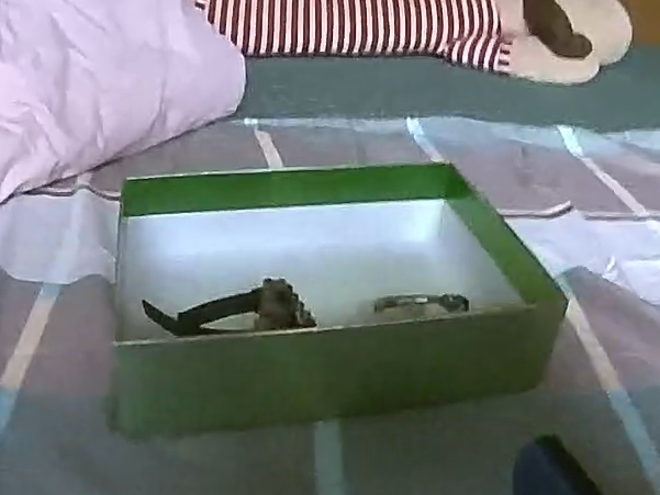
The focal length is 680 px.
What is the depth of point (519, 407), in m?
0.401
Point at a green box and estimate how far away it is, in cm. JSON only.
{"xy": [348, 232], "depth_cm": 55.7}
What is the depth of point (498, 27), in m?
1.023
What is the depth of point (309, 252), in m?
0.552
